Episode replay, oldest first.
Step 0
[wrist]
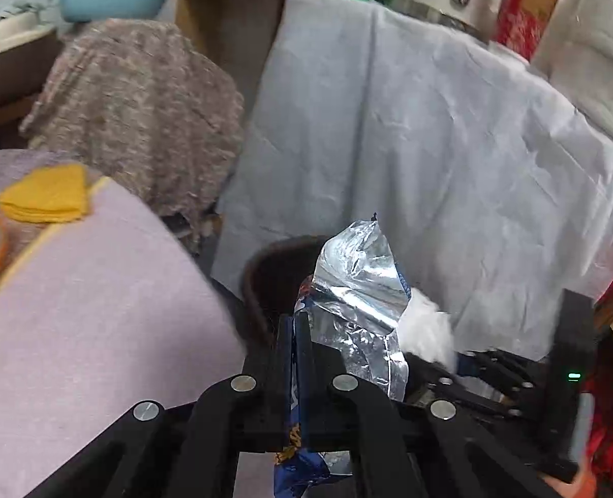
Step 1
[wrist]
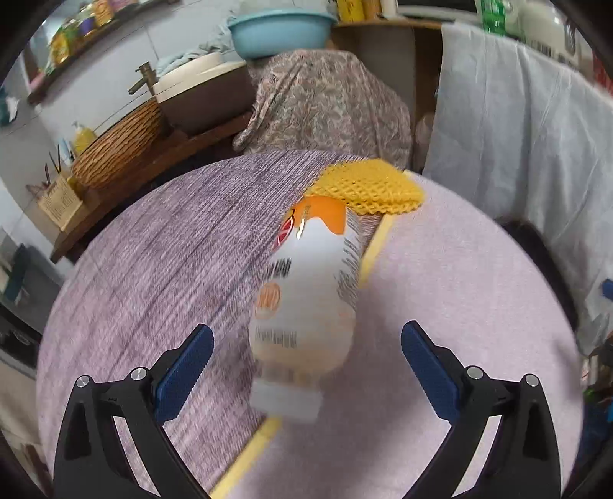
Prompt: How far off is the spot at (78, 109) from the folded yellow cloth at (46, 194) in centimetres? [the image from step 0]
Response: roughly 44.6 centimeters

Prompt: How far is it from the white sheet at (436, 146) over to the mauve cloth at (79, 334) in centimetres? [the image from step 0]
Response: roughly 44.9 centimeters

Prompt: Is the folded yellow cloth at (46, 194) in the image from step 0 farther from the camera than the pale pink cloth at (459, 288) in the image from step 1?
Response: yes

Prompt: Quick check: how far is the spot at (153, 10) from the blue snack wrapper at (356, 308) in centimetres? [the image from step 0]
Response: roughly 83.5 centimeters

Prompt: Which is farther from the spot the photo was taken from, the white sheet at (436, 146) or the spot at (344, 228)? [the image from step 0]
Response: the spot at (344, 228)

